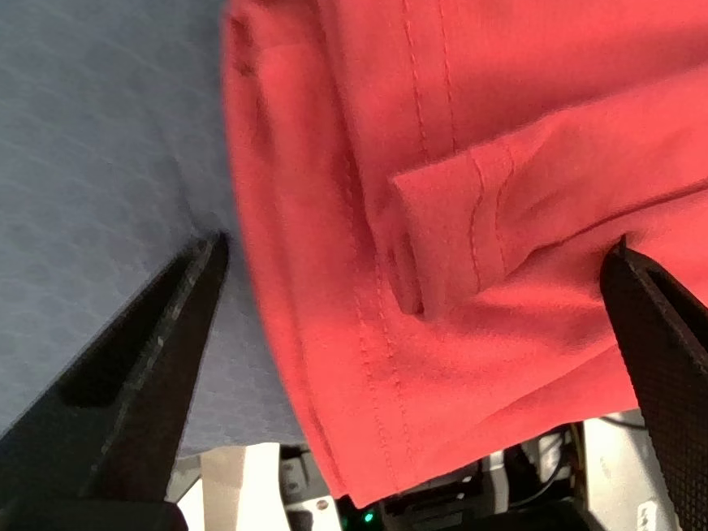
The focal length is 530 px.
depth from camera for the spot at (472, 222)
(A) 17.2 centimetres (B) 10.2 centimetres

B

What's the spatial distance between the spot at (193, 36) and the spot at (46, 69)?
(A) 4.5 centimetres (B) 2.8 centimetres

B

Camera-to-spot at (193, 36) range?
(A) 10.1 centimetres (B) 38.3 centimetres (C) 19.7 centimetres

A

Could you estimate how far the spot at (46, 69) is from the camera?
(A) 10.2 centimetres (B) 55.9 centimetres (C) 31.7 centimetres (D) 17.9 centimetres

A

How much distance separates the camera from the spot at (377, 236)?
(A) 10.8 centimetres (B) 15.8 centimetres (C) 7.4 centimetres (D) 23.1 centimetres

A

Calculate the distance from the spot at (418, 177) to the spot at (377, 236). I need it in cm.

1.7 centimetres

